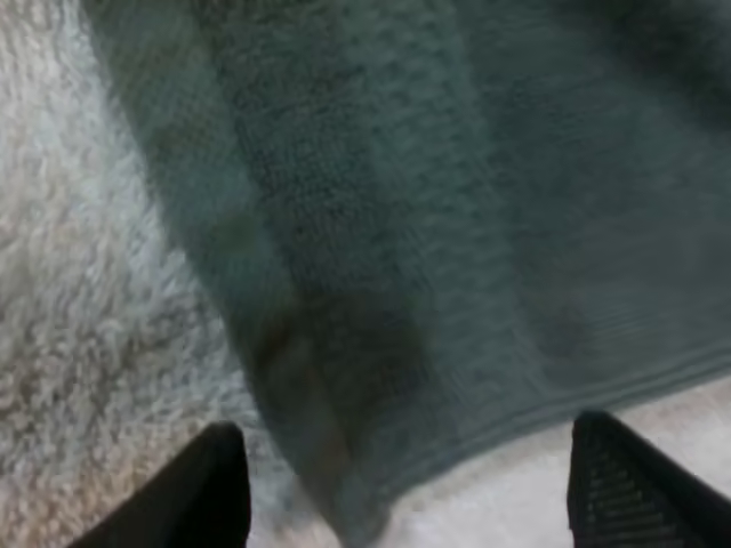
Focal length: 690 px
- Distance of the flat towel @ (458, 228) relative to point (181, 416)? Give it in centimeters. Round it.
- about 7 centimeters
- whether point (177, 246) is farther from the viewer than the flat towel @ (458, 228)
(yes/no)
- no
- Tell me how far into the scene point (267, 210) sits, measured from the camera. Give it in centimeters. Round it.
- about 13 centimeters
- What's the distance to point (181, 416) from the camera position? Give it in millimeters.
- about 129 millimeters
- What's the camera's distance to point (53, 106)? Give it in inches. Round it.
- about 4 inches
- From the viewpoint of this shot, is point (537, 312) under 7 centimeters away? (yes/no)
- no
